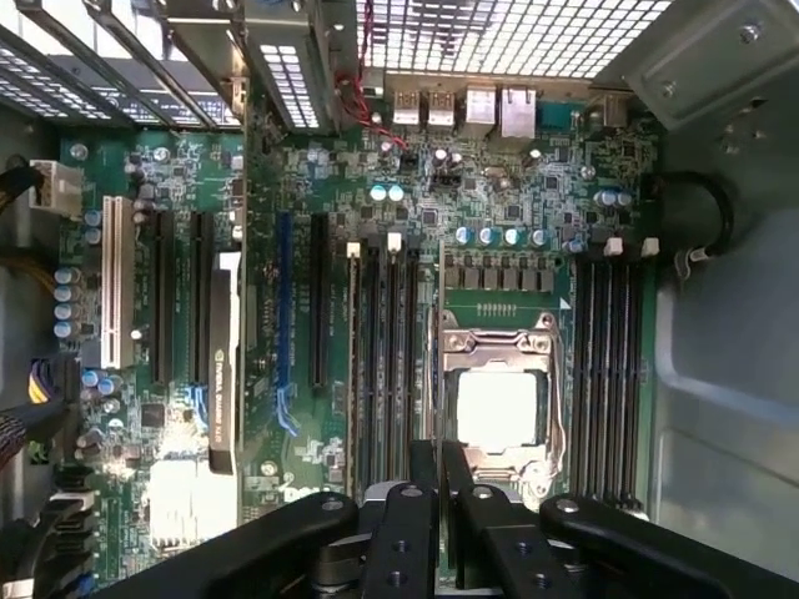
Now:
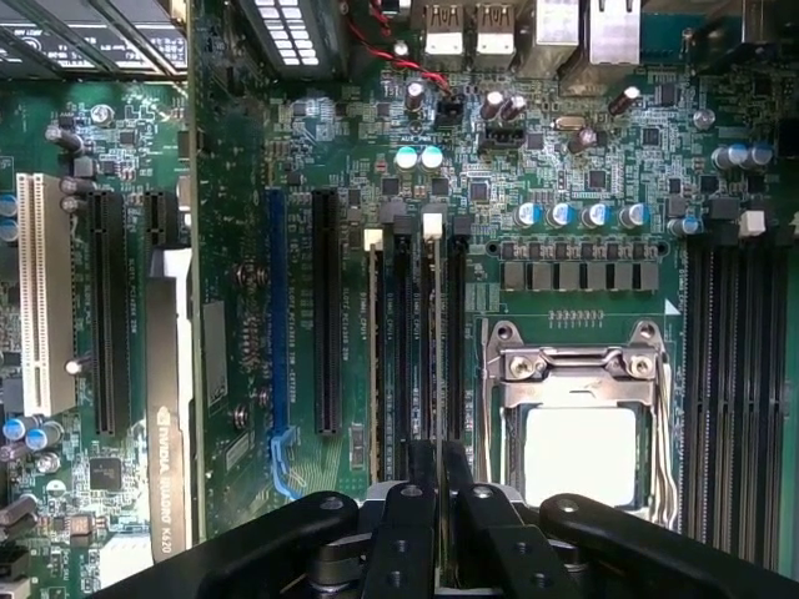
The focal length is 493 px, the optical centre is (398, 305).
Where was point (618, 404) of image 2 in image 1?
[524, 371]
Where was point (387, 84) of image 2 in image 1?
[366, 140]
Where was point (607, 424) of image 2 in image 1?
[516, 384]
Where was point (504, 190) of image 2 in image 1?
[447, 217]
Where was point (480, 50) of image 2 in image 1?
[430, 122]
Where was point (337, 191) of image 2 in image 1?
[328, 214]
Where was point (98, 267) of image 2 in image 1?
[156, 264]
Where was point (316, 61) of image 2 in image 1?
[317, 125]
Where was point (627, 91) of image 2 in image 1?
[532, 152]
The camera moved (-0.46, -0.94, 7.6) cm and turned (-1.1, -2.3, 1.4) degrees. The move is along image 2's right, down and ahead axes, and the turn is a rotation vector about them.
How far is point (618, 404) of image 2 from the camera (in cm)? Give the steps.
Match in image 1: (524, 371)
Lens distortion: small
Corrected for the turn = (524, 371) rotated by (1.1, 2.3, -1.4) degrees = (546, 359)
Shift in x = 546 − 618 = -72 px
Pixels from centre = 546 − 398 = 148 px
Depth = (focal length × move right − pixels from centre × move ahead) / shift = (493 × (-0.46) − 148 × 7.6) / (-72) = (-226.78 − 1124.8) / (-72) = -1351.58 / (-72) = 18.8 cm
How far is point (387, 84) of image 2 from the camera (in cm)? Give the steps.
Match in image 1: (366, 140)
Lens distortion: small
Corrected for the turn = (366, 140) rotated by (1.1, 2.3, -1.4) degrees = (382, 130)
Shift in y = 130 − 84 = 46 px
Pixels from centre = 130 − 305 = -175 px
Depth = (focal length × move down − pixels from centre × move ahead) / shift = (493 × (-0.94) − (-175) × 7.6) / 46 = (-463.42 − (-1330)) / 46 = 866.58 / 46 = 18.8 cm
